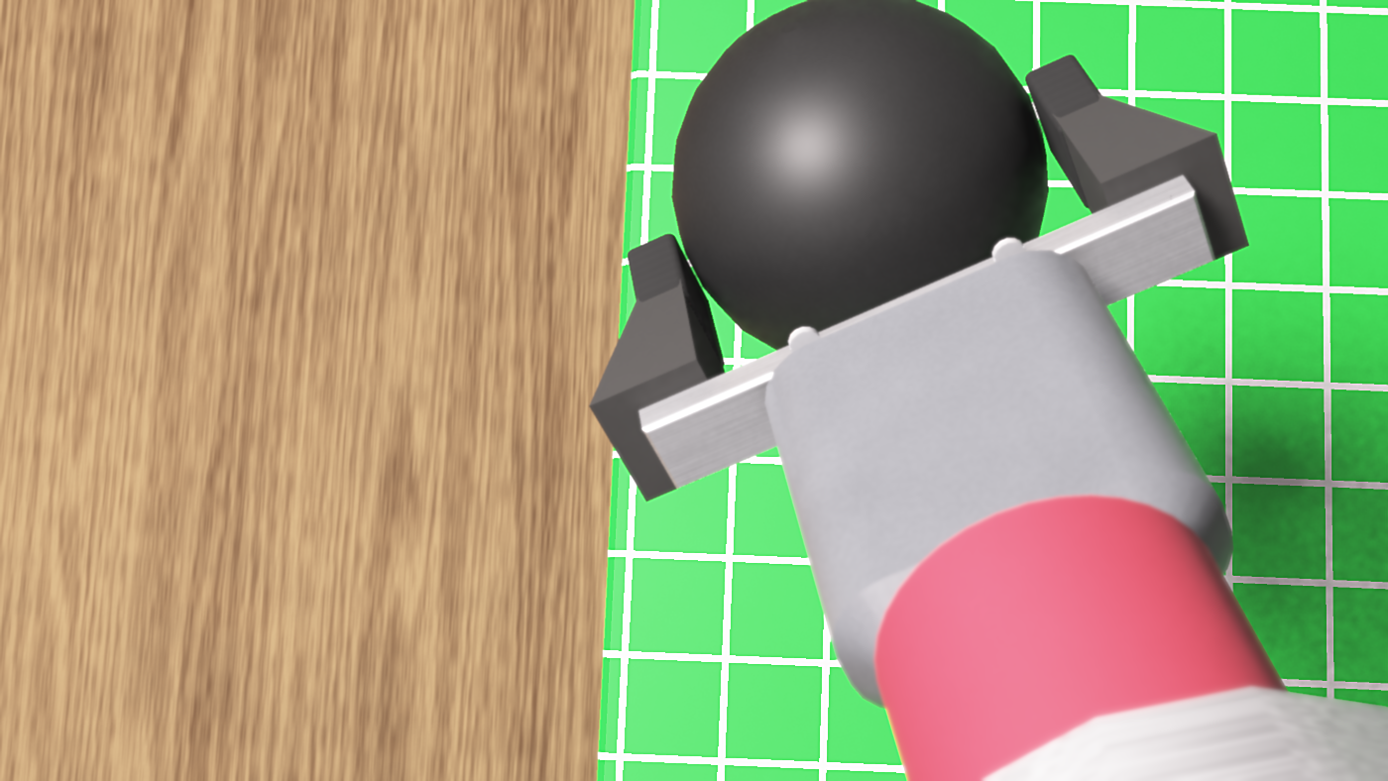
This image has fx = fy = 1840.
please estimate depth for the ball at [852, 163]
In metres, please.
0.299 metres
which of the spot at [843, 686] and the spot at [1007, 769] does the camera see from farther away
the spot at [843, 686]
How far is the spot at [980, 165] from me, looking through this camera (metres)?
0.304 metres
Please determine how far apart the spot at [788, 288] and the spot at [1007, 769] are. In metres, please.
0.141 metres
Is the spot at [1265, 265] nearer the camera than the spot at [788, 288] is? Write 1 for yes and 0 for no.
0
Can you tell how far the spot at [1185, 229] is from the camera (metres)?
0.283 metres
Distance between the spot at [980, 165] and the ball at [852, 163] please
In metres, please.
0.022 metres
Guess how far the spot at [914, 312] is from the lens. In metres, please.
0.275 metres
